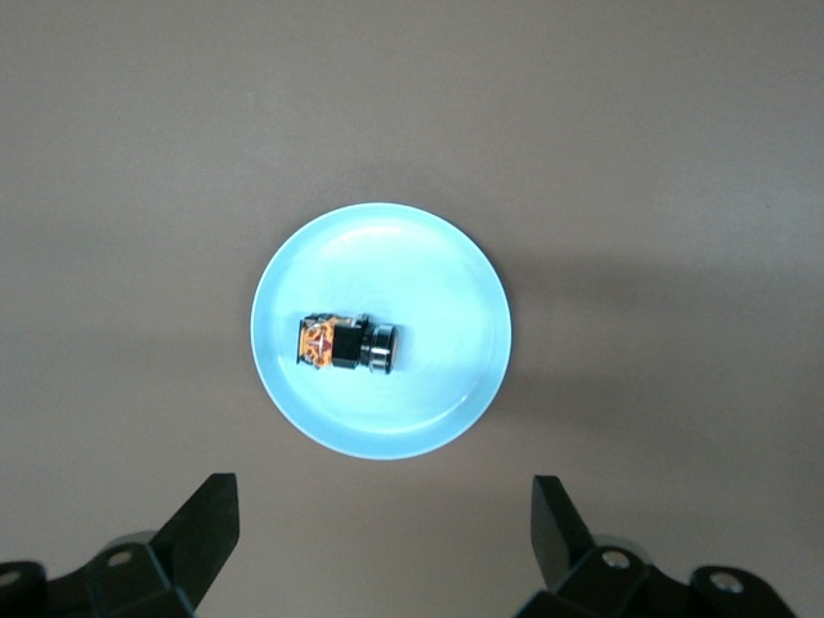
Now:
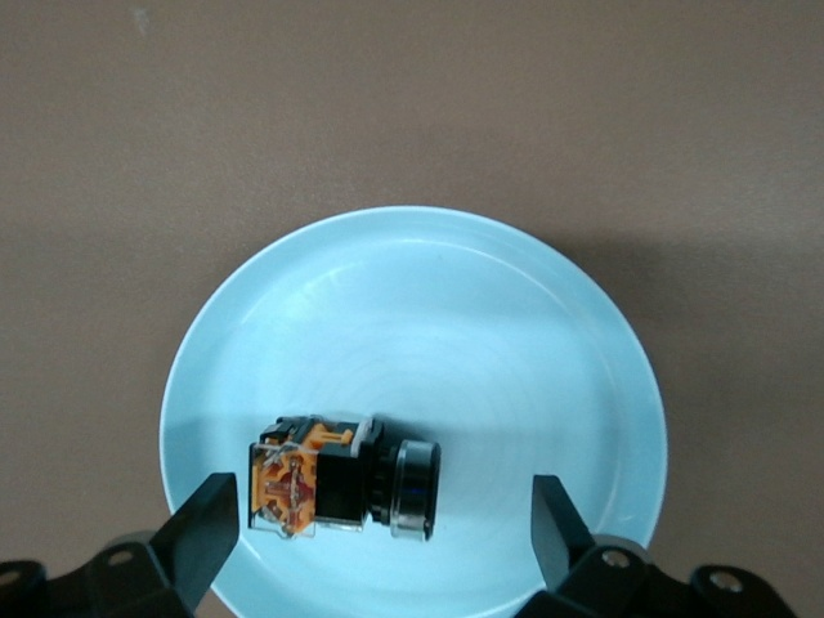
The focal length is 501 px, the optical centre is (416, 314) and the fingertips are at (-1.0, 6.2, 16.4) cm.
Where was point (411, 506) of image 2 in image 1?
[379, 355]
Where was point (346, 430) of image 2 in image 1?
[348, 318]
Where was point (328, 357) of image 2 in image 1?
[341, 281]
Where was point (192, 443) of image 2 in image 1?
[267, 324]
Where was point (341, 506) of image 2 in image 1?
[345, 352]
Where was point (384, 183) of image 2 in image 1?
[374, 190]
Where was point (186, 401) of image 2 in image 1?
[265, 301]
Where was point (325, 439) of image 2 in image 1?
[337, 321]
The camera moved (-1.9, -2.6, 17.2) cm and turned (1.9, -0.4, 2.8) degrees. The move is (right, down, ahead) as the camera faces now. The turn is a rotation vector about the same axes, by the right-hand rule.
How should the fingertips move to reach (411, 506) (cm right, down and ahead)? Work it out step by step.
Match in image 1: (379, 355)
Lens distortion: small
Corrected for the turn = (379, 355) rotated by (-1.9, 0.4, -2.8) degrees = (385, 373)
Disparity in y = 373 − 506 = -133 px
Pixels from centre = 373 − 314 = 59 px
Depth = (focal length × move down − pixels from centre × move ahead) ÷ disparity = (501 × (-2.6) − 59 × 17.2) ÷ (-133) = (-1302.6 − 1014.8) ÷ (-133) = -2317.4 ÷ (-133) = 17.4 cm
Right of the camera = (x − centre x) × depth ÷ focal length = (411 − 416) × 17.4 ÷ 501 = -0.2 cm
Down from the camera = (y − centre y) × depth ÷ focal length = (506 − 314) × 17.4 ÷ 501 = 6.7 cm
From the fingertips = (right, down, depth) − fingertips = (-0.2, 6.7, 17.4) − (-1.0, 6.2, 16.4) = (0.8, 0.5, 1.0) cm
Between the fingers? maybe
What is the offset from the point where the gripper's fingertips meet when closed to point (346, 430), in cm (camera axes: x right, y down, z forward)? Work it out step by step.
Match in image 1: (348, 318)
Lens distortion: small
Corrected for the turn = (348, 318) rotated by (-1.9, 0.4, -2.8) degrees = (352, 338)
Disparity in y = 338 − 430 = -92 px
Pixels from centre = 338 − 314 = 24 px
Depth = (focal length × move down − pixels from centre × move ahead) ÷ disparity = (501 × (-2.6) − 24 × 17.2) ÷ (-92) = (-1302.6 − 412.8) ÷ (-92) = -1715.4 ÷ (-92) = 18.6 cm
Right of the camera = (x − centre x) × depth ÷ focal length = (346 − 416) × 18.6 ÷ 501 = -2.6 cm
Down from the camera = (y − centre y) × depth ÷ focal length = (430 − 314) × 18.6 ÷ 501 = 4.3 cm
From the fingertips = (right, down, depth) − fingertips = (-2.6, 4.3, 18.6) − (-1.0, 6.2, 16.4) = (-1.6, -1.9, 2.2) cm
Between the fingers? no
